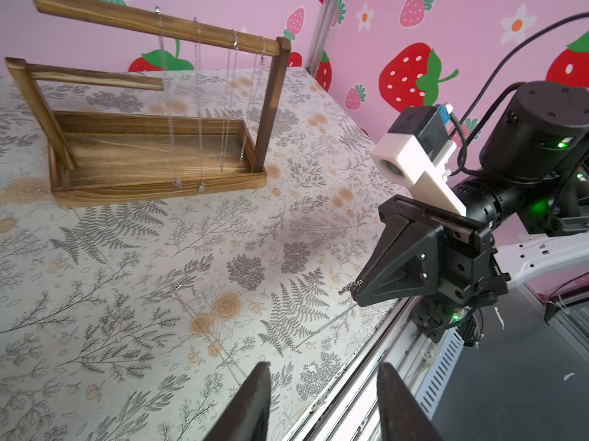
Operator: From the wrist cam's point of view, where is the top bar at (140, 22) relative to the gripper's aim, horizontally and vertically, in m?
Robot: Left: 0.185 metres and up: 0.149 metres
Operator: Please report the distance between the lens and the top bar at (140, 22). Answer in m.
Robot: About 0.243 metres
